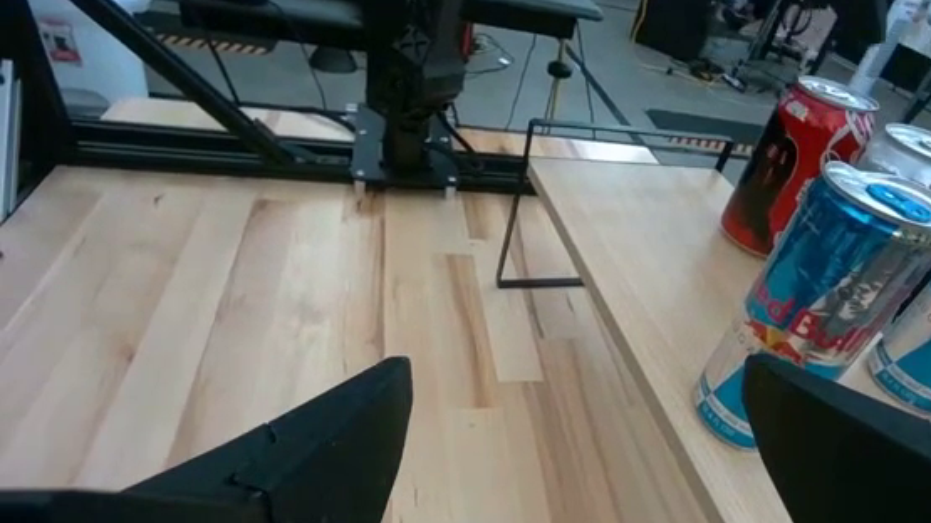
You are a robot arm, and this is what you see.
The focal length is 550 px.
- Tell me the along-axis distance from the gripper's tips to the red can at pixel (817, 129). Give it in inches.
- 10.6 inches
- How far is the red can at pixel (817, 129) displaced sideways from the gripper fingers? Give it in inches.
- 6.9 inches right
- In the wrist cam view, is the red can at pixel (817, 129) up or down from where the gripper points, and by how much? Give it in inches.
- 1.0 inches up
